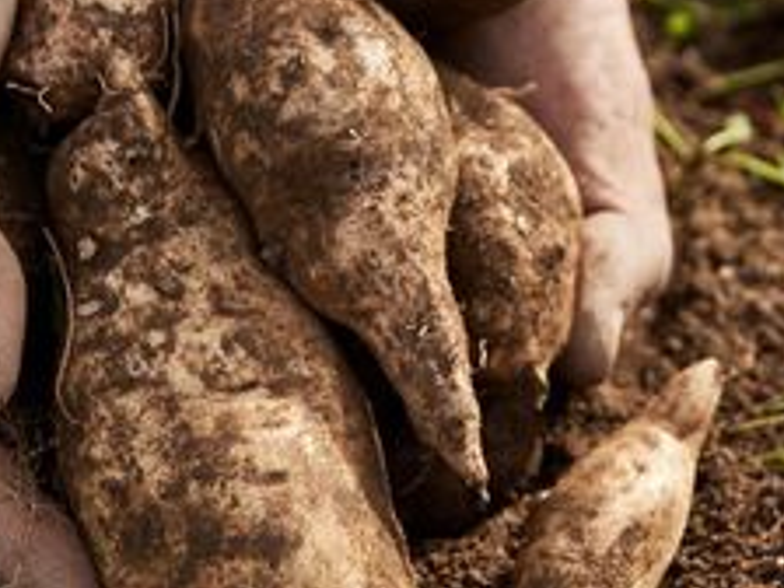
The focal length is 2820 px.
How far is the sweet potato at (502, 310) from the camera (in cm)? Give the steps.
Edge pixels: (505, 89), (515, 490)
Real span ≈ 7.2 cm
Span in the image = √((515 - 505)² + (490 - 89)²) = 401 px
Distance = focal length · real span / span in the image = 2820 · 7.2 / 401 = 50.6 cm
